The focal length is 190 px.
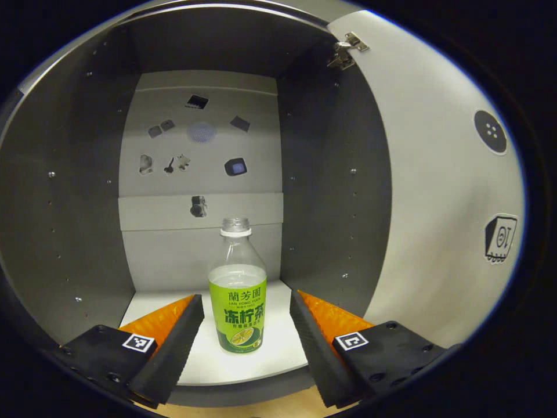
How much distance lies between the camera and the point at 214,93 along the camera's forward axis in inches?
13.72

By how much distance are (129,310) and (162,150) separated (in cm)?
37.8

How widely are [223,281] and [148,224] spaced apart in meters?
0.25

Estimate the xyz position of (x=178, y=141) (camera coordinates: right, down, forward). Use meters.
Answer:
(-0.203, -0.163, 0.324)

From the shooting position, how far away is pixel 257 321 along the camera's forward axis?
0.17 metres

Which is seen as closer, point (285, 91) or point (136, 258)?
point (136, 258)

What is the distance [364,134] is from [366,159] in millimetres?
36

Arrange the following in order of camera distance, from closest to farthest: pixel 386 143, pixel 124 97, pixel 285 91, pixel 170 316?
pixel 170 316 < pixel 386 143 < pixel 124 97 < pixel 285 91

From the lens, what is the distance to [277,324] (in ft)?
0.82

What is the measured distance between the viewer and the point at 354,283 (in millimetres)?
217

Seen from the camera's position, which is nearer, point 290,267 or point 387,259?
point 387,259

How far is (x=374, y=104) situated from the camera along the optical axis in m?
0.17

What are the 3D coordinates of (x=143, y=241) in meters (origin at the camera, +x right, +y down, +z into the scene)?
(-0.268, 0.075, 0.294)

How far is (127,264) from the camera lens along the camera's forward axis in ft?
0.91

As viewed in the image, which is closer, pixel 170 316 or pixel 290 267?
pixel 170 316

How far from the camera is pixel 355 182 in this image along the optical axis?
0.23 meters

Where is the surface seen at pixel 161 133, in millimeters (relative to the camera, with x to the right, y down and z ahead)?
(-239, -185, 305)

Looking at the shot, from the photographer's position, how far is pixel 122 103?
21.5 cm

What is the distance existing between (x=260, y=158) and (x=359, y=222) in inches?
10.86

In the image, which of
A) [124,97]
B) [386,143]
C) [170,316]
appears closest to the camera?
[170,316]

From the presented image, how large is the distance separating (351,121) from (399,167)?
0.10 metres

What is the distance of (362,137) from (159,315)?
28.8 centimetres

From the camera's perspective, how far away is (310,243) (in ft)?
1.04
